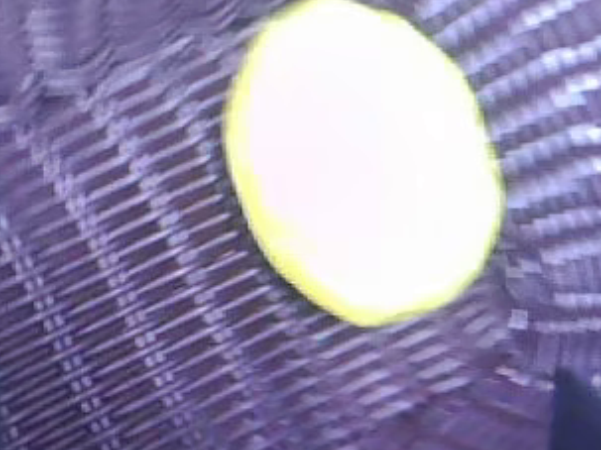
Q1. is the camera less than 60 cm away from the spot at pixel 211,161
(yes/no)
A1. yes

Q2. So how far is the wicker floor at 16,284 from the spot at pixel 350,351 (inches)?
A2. 4 in

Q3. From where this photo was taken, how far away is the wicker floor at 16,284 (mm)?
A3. 280 mm

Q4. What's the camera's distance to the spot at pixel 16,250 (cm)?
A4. 28 cm

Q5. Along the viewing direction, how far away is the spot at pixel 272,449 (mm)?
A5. 299 mm

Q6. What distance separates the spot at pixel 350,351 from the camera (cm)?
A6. 31 cm

